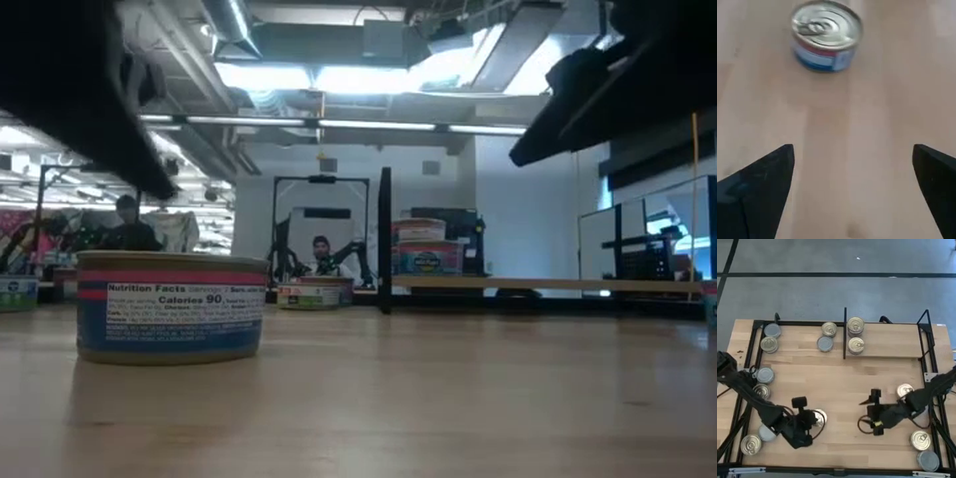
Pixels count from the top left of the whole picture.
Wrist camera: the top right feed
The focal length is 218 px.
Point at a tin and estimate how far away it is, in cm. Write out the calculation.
Location: (825, 36)
Edge pixels: (793, 36), (861, 36)
Apparent size = 861 - 793 = 68 px
True size ~ 7.9 cm
Distance = focal length * true size / apparent size = 218 * 7.9 / 68 = 25.3 cm
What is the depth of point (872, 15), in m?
0.349
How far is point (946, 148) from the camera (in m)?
0.248
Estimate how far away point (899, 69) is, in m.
0.299
